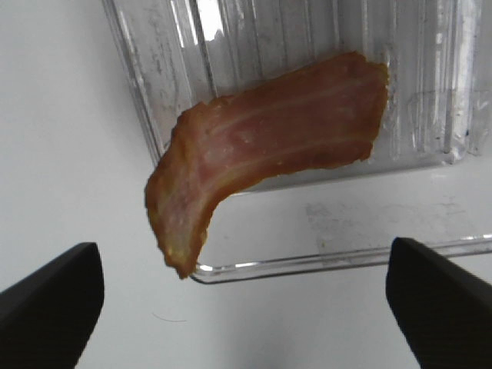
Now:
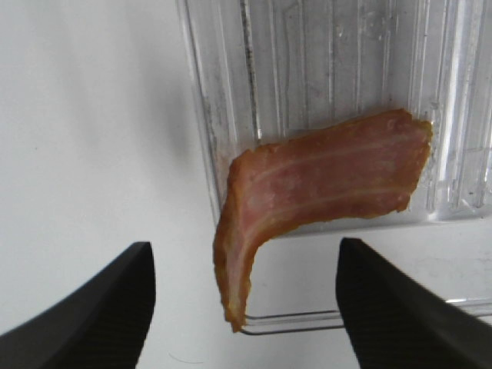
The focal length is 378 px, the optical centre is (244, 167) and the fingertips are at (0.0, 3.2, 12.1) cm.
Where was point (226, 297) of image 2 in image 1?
[163, 242]
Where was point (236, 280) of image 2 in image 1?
[184, 229]
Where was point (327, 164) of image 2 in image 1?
[284, 114]
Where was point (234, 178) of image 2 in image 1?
[181, 129]
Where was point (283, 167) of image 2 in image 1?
[240, 119]
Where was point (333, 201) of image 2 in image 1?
[294, 152]
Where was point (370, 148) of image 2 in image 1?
[327, 95]
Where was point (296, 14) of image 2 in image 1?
out of view
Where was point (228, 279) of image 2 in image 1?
[166, 225]
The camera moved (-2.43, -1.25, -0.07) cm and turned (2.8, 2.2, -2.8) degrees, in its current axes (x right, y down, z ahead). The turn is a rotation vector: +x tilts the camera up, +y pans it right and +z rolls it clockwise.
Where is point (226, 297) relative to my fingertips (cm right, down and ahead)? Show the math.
Match in image 1: (163, 242)
Lens distortion: small
Without the rotation = (163, 242) rotated by (-2.8, -2.2, 2.8) degrees = (143, 258)
Parallax in x = 143 - 226 = -83 px
Pixels from centre = 143 - 244 = -101 px
Depth = (focal length * move right - pixels from centre * move ahead) / parallax = (378 * (-2.43) - (-101) * (-0.07)) / (-83) = (-918.54 - 7.07) / (-83) = -925.61 / (-83) = 11.2 cm
Right of the camera = (x - centre x) * depth / focal length = (226 - 244) * 11.2 / 378 = -0.5 cm
Down from the camera = (y - centre y) * depth / focal length = (297 - 167) * 11.2 / 378 = 3.9 cm
From the fingertips = (right, down, depth) - fingertips = (-0.5, 3.9, 11.2) - (0.0, 3.2, 12.1) = (-0.5, 0.7, -0.9) cm
If I closed now, would that point be between the fingertips? yes
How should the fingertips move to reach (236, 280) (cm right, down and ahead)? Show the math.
Match in image 1: (184, 229)
Lens distortion: small
Without the rotation = (184, 229) rotated by (-2.8, -2.2, 2.8) degrees = (165, 245)
Parallax in x = 165 - 236 = -71 px
Pixels from centre = 165 - 244 = -79 px
Depth = (focal length * move right - pixels from centre * move ahead) / parallax = (378 * (-2.43) - (-79) * (-0.07)) / (-71) = (-918.54 - 5.53) / (-71) = -924.07 / (-71) = 13.0 cm
Right of the camera = (x - centre x) * depth / focal length = (236 - 244) * 13.0 / 378 = -0.3 cm
Down from the camera = (y - centre y) * depth / focal length = (280 - 167) * 13.0 / 378 = 3.9 cm
From the fingertips = (right, down, depth) - fingertips = (-0.3, 3.9, 13.0) - (0.0, 3.2, 12.1) = (-0.3, 0.7, 0.9) cm
If I closed now, would that point be between the fingertips? maybe
